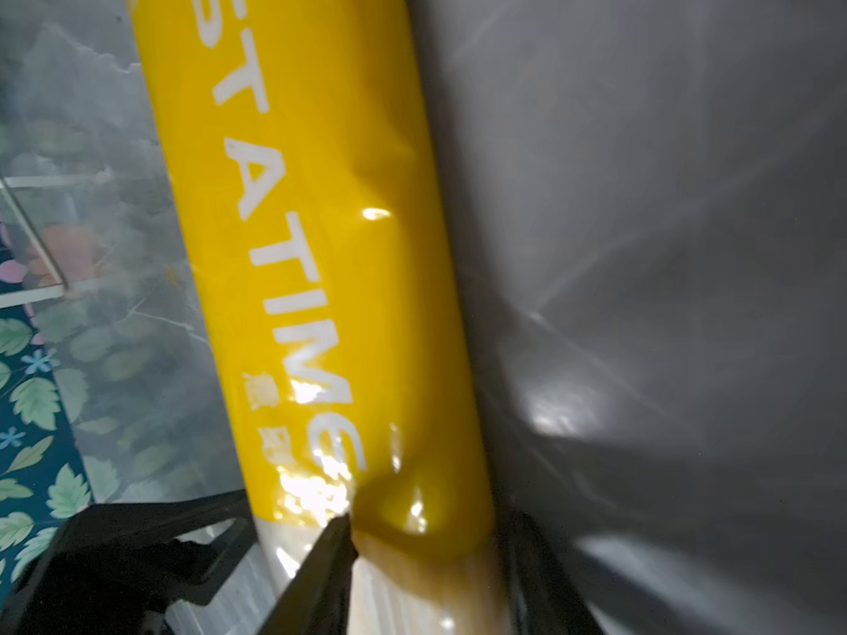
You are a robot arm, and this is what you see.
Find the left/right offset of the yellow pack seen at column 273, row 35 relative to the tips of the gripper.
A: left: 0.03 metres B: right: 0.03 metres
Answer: A
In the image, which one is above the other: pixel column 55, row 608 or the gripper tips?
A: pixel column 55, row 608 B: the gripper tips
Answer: B
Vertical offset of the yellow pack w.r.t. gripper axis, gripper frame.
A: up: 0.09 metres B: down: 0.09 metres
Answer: A
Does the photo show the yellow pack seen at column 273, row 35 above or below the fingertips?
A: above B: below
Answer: A
